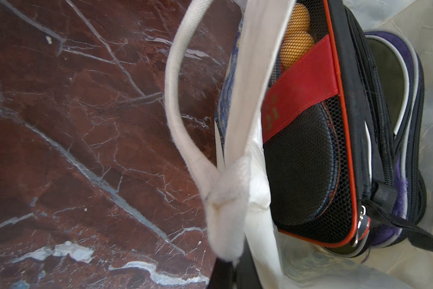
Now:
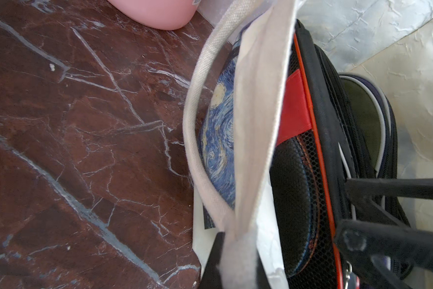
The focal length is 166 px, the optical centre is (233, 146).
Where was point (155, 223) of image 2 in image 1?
[161, 190]
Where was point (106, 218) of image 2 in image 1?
[116, 185]
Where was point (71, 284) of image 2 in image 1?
[91, 238]
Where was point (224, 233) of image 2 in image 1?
[207, 197]
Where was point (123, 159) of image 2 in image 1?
[126, 131]
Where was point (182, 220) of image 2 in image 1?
[186, 188]
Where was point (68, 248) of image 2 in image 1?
[85, 209]
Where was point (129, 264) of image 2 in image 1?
[139, 224]
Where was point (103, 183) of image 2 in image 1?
[110, 154]
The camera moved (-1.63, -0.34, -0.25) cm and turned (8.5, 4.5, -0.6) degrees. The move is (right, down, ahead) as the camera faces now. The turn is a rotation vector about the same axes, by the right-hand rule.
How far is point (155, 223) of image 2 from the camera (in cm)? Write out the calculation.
Match in image 1: (161, 190)
Lens distortion: small, but non-square pixels can throw off triangulation
Estimated depth ≈ 19.3 cm
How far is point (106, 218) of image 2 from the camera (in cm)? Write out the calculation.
Match in image 1: (116, 185)
Lens distortion: small, but non-square pixels can throw off triangulation
Estimated depth ≈ 17.1 cm
